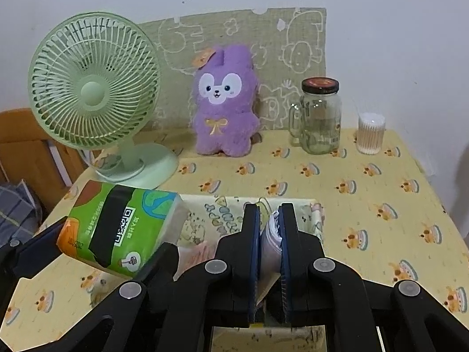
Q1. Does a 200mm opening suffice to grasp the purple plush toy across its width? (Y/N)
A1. Y

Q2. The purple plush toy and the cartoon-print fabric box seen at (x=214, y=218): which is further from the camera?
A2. The purple plush toy

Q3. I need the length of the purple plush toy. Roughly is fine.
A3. 223mm

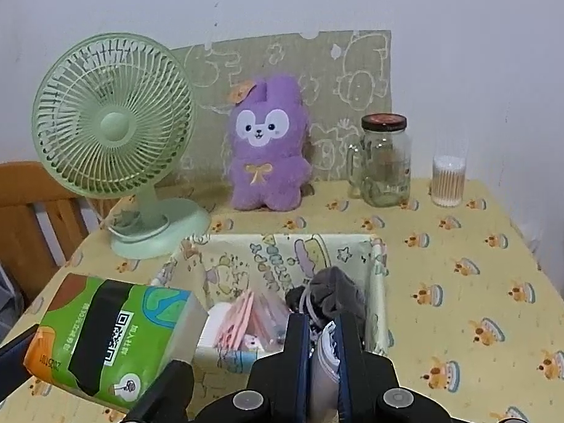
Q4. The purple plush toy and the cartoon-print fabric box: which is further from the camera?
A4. The purple plush toy

